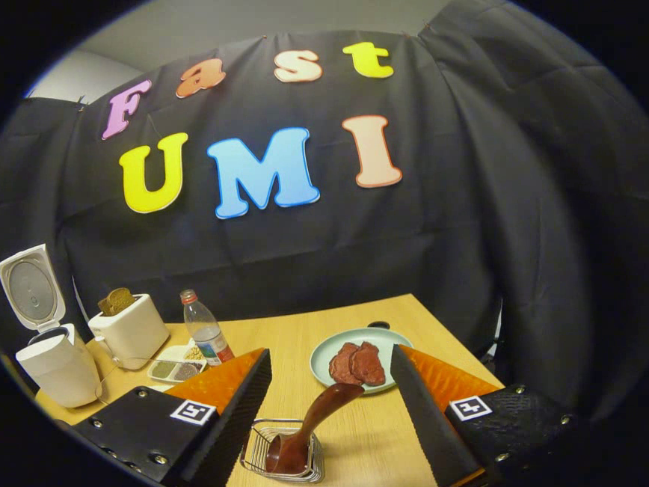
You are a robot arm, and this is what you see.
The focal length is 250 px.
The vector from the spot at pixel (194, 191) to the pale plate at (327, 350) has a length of 68.8cm.
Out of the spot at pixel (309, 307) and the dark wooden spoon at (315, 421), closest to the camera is the dark wooden spoon at (315, 421).
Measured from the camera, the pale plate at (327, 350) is 42.4cm away.
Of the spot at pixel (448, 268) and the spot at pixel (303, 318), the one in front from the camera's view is the spot at pixel (303, 318).
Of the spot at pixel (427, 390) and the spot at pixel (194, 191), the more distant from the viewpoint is the spot at pixel (194, 191).
